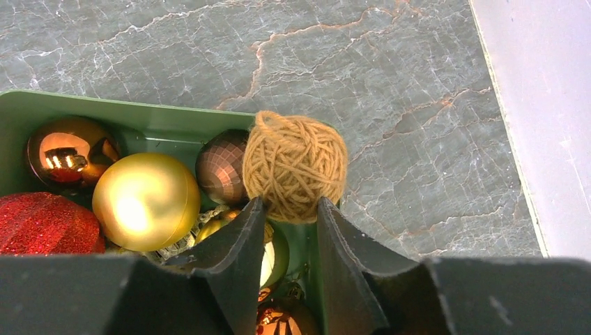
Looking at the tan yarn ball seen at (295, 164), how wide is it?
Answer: My estimate is 52 millimeters.
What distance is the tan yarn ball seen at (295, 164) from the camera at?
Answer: Close to 138 millimeters.
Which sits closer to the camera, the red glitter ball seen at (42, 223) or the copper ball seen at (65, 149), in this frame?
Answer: The red glitter ball, by the look of it.
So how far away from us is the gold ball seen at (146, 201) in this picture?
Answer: Depth: 157 millimeters.
